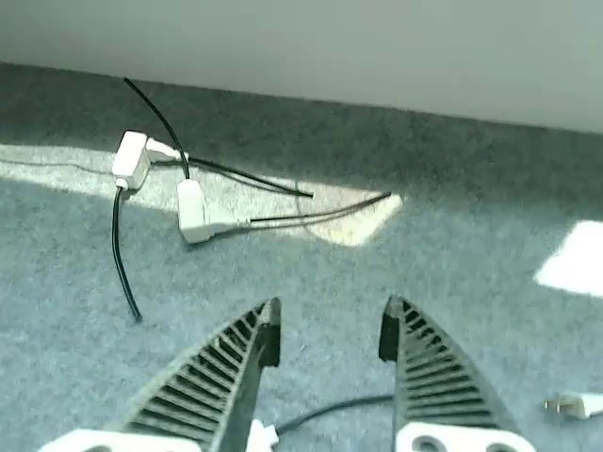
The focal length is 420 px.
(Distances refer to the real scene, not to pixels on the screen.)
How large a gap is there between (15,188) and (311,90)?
0.30m

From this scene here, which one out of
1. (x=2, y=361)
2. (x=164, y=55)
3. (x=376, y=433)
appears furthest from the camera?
(x=164, y=55)

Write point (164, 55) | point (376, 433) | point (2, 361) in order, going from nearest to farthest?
point (376, 433)
point (2, 361)
point (164, 55)

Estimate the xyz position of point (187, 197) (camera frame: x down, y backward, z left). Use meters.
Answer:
(-0.026, -0.363, 0.107)

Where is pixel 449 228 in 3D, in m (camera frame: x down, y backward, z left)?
(0.001, -0.365, -0.118)

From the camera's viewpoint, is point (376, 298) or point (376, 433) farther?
point (376, 298)

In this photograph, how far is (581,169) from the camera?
384 millimetres

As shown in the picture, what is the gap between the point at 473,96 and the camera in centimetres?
39.4

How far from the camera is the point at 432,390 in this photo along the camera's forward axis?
3.48 inches

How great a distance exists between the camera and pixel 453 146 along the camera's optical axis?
40.4 centimetres

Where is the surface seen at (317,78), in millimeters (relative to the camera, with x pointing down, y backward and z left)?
(-145, -416, -5)

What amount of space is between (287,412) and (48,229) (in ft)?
0.89

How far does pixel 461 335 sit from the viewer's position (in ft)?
1.06

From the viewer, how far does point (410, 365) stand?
9.6 cm

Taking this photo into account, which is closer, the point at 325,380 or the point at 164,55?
the point at 325,380

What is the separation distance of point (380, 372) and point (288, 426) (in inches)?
2.98

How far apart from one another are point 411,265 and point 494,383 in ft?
0.34

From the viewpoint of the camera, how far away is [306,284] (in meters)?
0.35

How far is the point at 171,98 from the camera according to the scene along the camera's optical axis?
17.94 inches

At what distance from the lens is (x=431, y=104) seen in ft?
1.36

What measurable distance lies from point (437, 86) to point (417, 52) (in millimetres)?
42

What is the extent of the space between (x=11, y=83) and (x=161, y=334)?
1.191ft

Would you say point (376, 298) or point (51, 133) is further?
point (51, 133)
